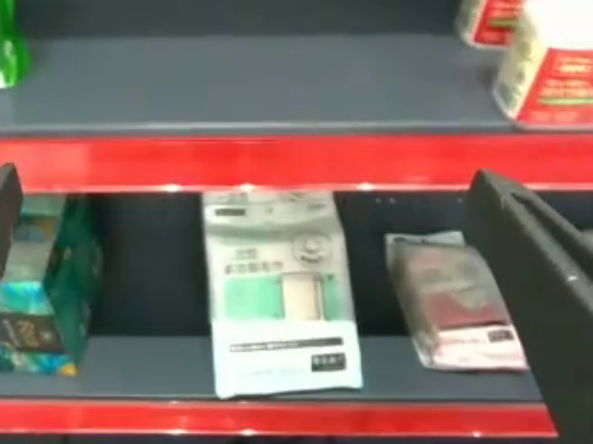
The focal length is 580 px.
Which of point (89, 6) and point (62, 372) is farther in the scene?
point (62, 372)

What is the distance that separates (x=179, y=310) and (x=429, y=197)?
1.234 ft

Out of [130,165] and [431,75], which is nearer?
[130,165]

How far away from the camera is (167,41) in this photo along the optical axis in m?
0.48

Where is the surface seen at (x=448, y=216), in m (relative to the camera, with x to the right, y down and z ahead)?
(0.210, -0.008, 0.864)

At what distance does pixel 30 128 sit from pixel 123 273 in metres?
0.41

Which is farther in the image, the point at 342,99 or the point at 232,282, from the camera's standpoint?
the point at 232,282

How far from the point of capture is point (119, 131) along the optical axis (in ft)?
1.27

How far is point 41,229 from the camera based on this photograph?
57.5 centimetres

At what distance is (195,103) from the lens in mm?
418

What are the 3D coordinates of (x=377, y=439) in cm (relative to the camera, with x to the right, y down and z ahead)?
(13.5, 37.0, 103.1)

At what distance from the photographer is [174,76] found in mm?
442

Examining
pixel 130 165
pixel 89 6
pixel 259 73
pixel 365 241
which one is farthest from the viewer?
pixel 365 241

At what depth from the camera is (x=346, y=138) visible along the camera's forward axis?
0.41 metres

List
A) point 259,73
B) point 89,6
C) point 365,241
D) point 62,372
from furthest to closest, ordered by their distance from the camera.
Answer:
point 365,241, point 62,372, point 89,6, point 259,73

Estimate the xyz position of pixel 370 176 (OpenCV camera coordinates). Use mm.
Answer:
(51, -33, 425)

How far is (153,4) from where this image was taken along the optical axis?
52.5 cm

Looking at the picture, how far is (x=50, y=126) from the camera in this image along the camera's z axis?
38.4cm

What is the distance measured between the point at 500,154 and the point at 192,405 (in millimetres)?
430

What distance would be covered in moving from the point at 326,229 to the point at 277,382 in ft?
0.62

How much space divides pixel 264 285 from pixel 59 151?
14.09 inches

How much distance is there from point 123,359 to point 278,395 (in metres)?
0.19

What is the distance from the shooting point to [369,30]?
51.8cm
